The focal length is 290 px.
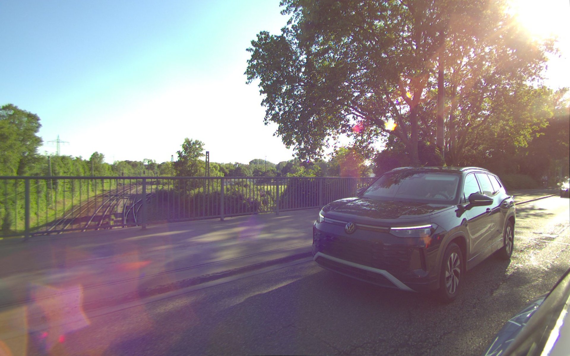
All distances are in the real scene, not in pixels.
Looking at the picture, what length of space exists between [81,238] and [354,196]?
1507 inches

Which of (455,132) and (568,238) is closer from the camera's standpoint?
(568,238)

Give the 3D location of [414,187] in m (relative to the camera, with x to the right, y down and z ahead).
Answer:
(2.64, 0.25, 5.84)

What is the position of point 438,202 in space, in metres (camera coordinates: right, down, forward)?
(2.17, 0.36, 4.05)

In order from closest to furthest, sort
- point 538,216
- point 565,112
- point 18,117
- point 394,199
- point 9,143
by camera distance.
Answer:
1. point 394,199
2. point 538,216
3. point 565,112
4. point 9,143
5. point 18,117

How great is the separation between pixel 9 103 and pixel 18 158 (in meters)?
8.94

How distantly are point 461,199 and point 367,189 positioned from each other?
5.48ft

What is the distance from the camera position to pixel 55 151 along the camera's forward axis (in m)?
73.7

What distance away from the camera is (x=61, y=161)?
7387 centimetres

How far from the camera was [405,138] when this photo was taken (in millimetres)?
19522

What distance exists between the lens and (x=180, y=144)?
61635 mm

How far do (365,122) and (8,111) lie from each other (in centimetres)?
5843

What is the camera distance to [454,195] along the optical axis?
4696 millimetres

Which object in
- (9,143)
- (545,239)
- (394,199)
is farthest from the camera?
(9,143)

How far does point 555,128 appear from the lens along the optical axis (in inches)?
1590

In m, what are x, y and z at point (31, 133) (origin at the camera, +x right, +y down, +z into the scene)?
(-44.31, -6.98, 52.22)

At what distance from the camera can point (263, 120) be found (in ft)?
56.0

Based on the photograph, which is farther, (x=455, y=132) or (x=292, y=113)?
(x=455, y=132)

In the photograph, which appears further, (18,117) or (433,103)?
(18,117)

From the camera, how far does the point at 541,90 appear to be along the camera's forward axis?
23.2 metres

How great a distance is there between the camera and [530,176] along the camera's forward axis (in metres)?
35.3

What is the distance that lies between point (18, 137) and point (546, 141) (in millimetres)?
78794

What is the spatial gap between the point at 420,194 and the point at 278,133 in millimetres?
13321
